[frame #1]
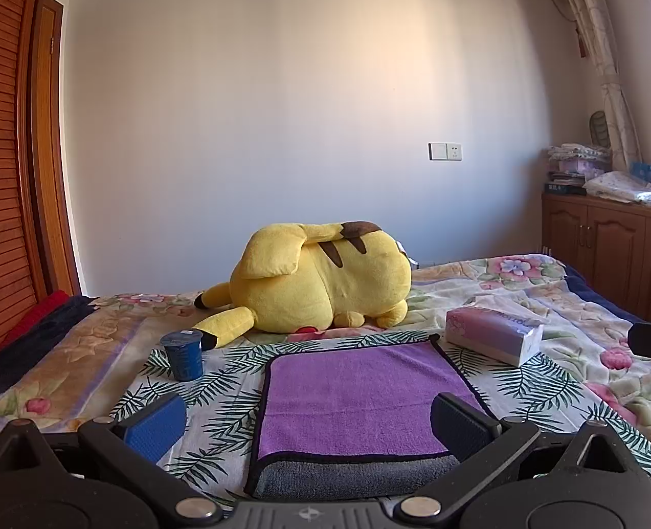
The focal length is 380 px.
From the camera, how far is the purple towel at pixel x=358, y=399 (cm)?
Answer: 46.9 centimeters
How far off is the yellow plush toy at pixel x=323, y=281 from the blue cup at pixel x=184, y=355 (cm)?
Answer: 33.2 centimeters
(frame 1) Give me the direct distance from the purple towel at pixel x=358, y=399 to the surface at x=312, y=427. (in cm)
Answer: 8.3 centimeters
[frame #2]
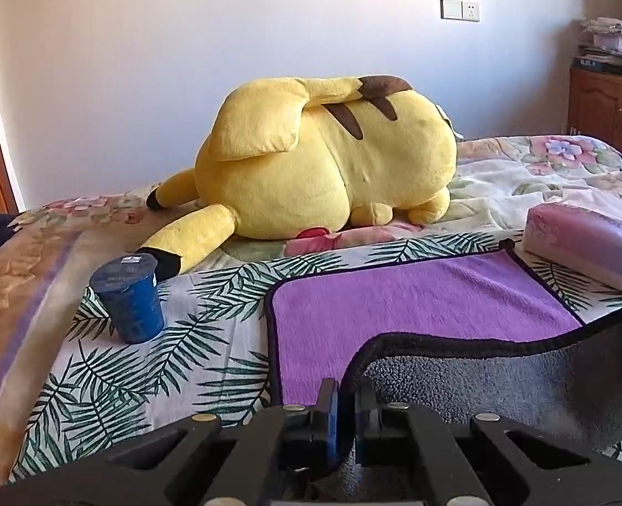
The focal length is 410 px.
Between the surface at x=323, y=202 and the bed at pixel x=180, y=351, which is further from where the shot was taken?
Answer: the surface at x=323, y=202
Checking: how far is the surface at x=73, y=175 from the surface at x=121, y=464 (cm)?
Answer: 172.7 centimeters
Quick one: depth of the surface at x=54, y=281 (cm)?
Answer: 48.4 centimeters
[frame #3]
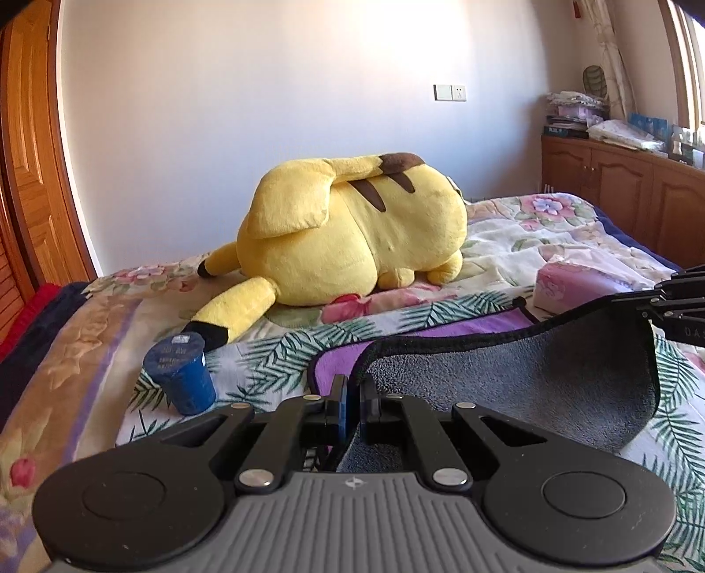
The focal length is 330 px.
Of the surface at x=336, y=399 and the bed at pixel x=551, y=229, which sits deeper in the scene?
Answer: the bed at pixel x=551, y=229
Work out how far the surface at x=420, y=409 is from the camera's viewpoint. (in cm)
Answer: 9.3 centimeters
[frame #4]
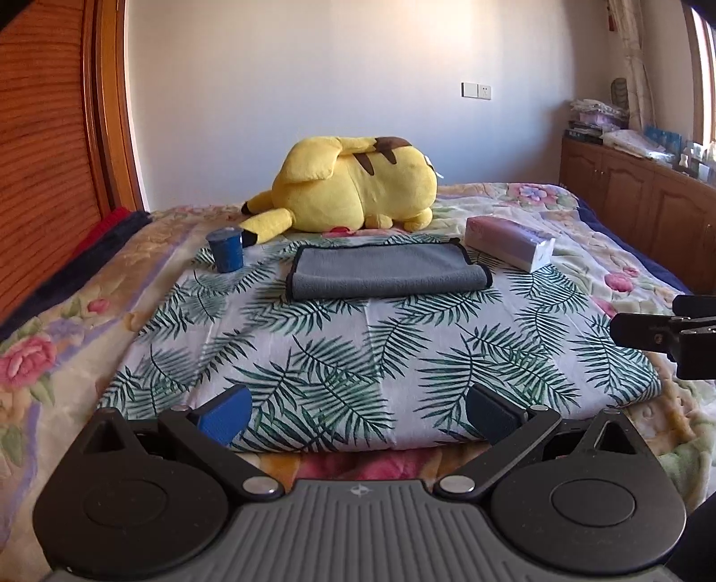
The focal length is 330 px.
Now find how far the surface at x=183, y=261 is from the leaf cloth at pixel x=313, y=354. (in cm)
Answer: 43.1 centimeters
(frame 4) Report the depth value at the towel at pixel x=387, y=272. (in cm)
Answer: 49.4 centimeters
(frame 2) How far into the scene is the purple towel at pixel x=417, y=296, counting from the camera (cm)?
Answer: 38.1 centimeters
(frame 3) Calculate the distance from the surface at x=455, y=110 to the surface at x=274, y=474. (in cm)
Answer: 168.0 centimeters
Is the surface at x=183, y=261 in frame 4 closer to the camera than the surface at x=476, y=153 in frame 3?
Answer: yep
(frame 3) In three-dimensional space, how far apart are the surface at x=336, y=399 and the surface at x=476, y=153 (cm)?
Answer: 168.1 centimeters
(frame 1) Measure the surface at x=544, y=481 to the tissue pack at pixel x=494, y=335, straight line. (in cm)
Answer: 54.6 centimeters
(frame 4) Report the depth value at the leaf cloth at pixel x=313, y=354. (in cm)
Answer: 35.9 centimeters
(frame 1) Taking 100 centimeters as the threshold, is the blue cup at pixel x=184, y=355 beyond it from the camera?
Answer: nope
